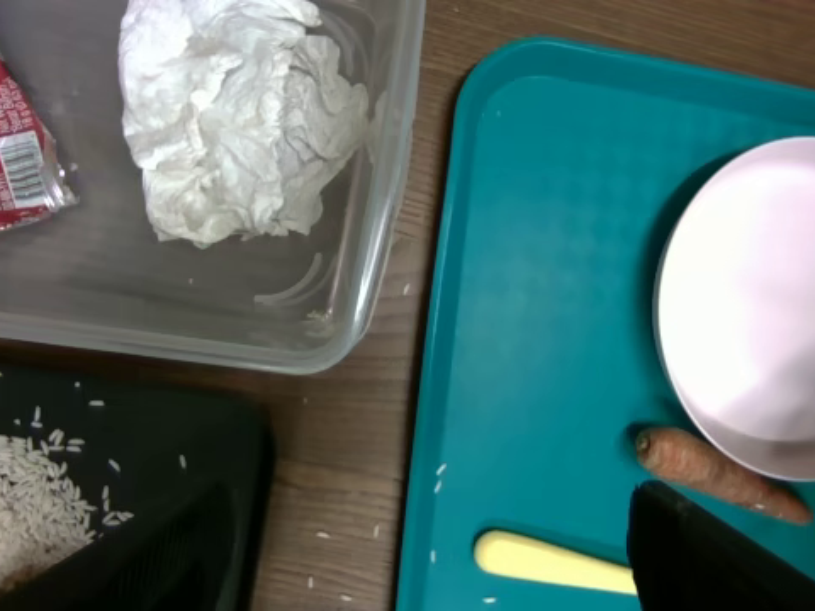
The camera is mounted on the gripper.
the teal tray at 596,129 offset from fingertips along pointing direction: 23.9 cm
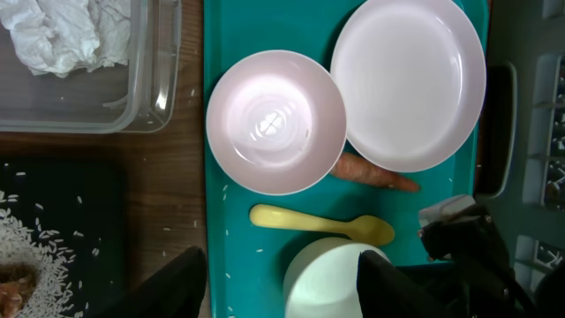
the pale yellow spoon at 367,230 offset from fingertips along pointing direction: 18.0 cm
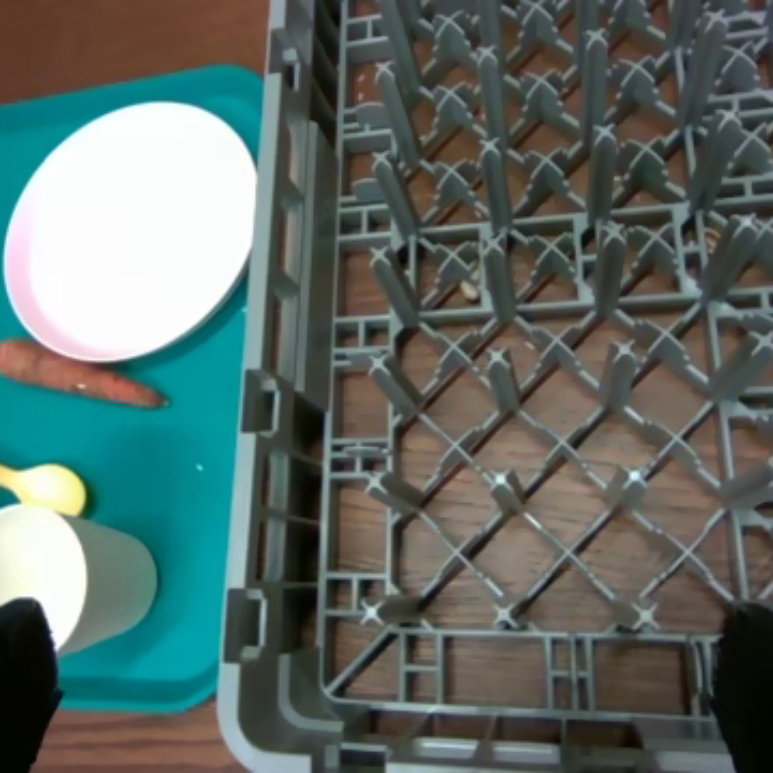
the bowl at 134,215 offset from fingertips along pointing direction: 40.7 cm
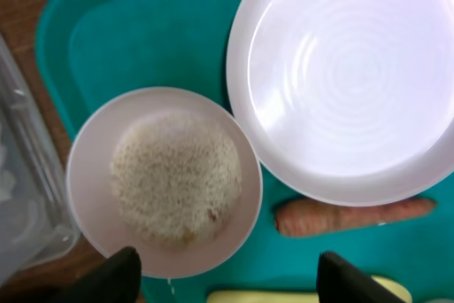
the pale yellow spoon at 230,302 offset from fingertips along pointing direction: 8.5 cm
